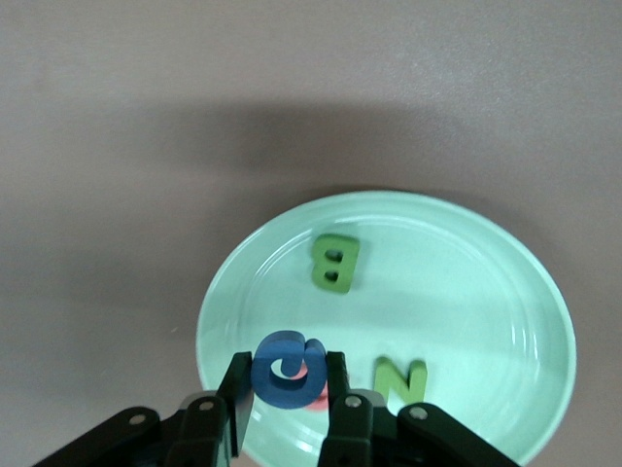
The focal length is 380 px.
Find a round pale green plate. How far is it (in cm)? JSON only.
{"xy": [448, 292], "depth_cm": 20.5}
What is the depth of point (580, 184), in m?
0.183
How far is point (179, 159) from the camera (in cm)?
20.9
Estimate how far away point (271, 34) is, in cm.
18.3
